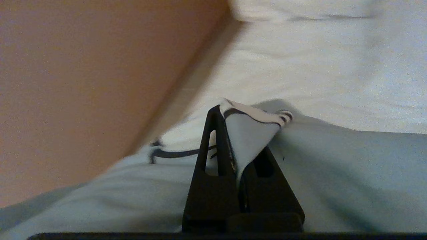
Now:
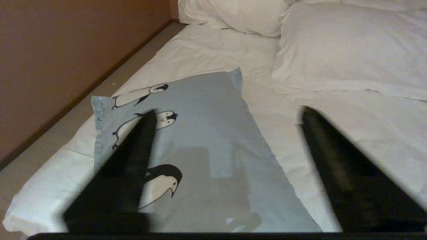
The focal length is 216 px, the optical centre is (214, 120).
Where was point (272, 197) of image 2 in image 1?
out of view
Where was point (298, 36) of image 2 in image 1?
[408, 21]
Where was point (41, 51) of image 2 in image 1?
[125, 79]
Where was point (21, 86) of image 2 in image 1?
[116, 113]
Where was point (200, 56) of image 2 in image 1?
[262, 69]
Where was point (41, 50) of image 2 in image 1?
[125, 79]
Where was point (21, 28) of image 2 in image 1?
[107, 66]
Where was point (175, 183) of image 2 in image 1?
out of view
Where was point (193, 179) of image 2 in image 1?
out of view
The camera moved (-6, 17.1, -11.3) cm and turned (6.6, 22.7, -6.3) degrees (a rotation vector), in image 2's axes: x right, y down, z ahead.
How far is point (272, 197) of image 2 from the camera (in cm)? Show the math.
In image 1: out of view, so can't triangulate
Depth by eye: about 28.4 cm
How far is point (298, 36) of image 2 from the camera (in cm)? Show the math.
In image 1: (408, 21)
Lens distortion: small
Corrected for the turn = (408, 21) rotated by (-6.6, -22.7, 6.3) degrees = (291, 80)
Disparity in y = 80 - 36 = 44 px
Pixels from centre = 80 - 120 = -40 px
Depth = (focal length * move down - pixels from centre * move ahead) / disparity = (216 * 17.1 - (-40) * (-11.3)) / 44 = (3693.6 - 452) / 44 = 3241.6 / 44 = 73.7 cm
